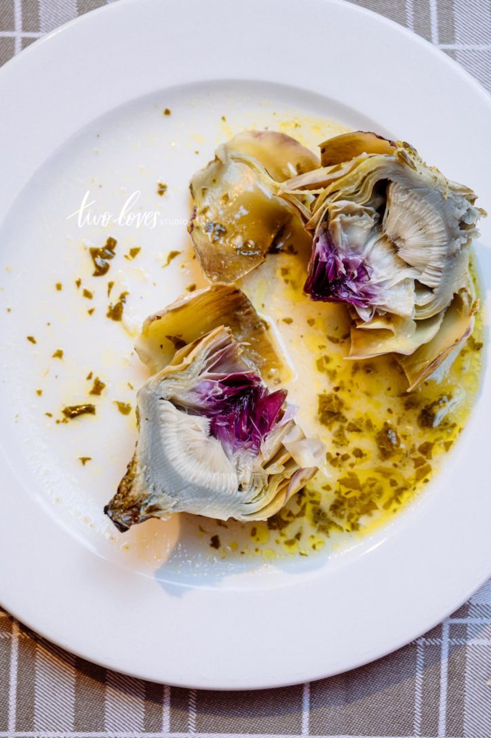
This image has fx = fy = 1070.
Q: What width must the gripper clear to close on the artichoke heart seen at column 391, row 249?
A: around 6.8 cm
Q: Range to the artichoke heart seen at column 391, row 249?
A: around 37.9 cm
